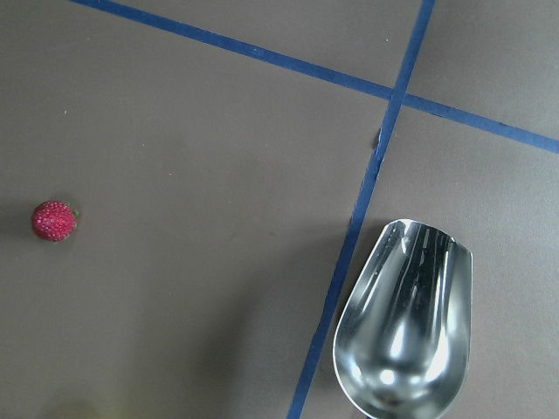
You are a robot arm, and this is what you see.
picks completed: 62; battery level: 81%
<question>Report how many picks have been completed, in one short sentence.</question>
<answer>62 picks have been completed.</answer>
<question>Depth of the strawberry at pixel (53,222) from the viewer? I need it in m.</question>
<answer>0.307 metres</answer>
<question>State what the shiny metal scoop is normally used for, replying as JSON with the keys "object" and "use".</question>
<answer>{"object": "metal scoop", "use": "scooping up loose dry goods"}</answer>
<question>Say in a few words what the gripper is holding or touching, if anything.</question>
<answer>nothing visible</answer>
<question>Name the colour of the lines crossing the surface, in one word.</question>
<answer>Blue</answer>
